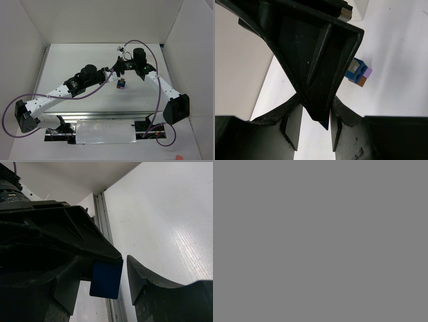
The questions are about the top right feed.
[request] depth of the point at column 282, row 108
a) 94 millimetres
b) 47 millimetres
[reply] a) 94 millimetres
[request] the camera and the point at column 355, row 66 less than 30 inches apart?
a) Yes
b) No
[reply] a) Yes
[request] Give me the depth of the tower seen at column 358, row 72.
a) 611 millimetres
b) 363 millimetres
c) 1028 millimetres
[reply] b) 363 millimetres
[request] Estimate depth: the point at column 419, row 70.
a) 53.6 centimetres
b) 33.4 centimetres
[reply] b) 33.4 centimetres
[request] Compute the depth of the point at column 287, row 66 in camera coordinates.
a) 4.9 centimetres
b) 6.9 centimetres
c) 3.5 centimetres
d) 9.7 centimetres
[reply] d) 9.7 centimetres
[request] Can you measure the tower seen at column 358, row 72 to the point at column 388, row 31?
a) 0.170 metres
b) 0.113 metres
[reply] a) 0.170 metres
